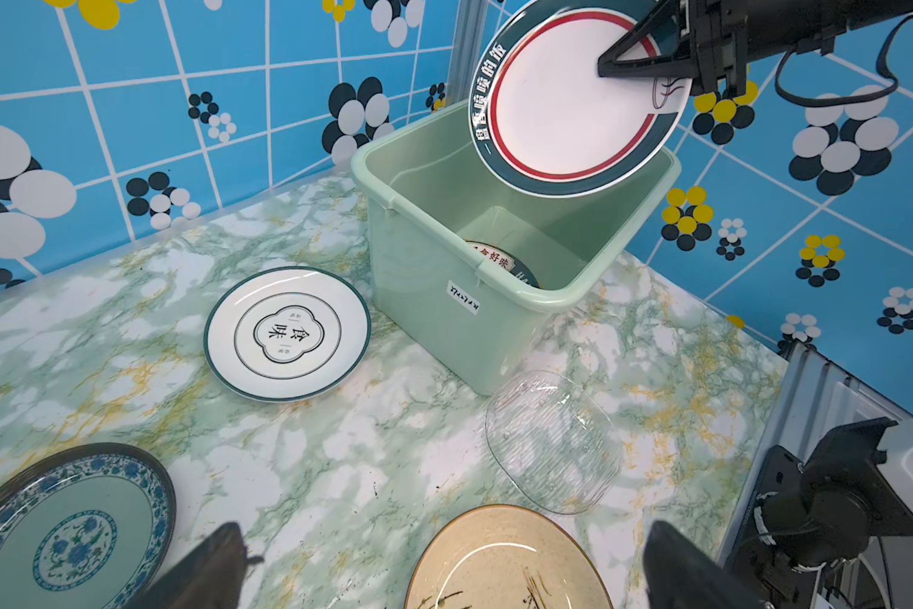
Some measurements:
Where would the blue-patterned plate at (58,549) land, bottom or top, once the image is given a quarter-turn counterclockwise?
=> bottom
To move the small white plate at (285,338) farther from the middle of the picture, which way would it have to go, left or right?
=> left
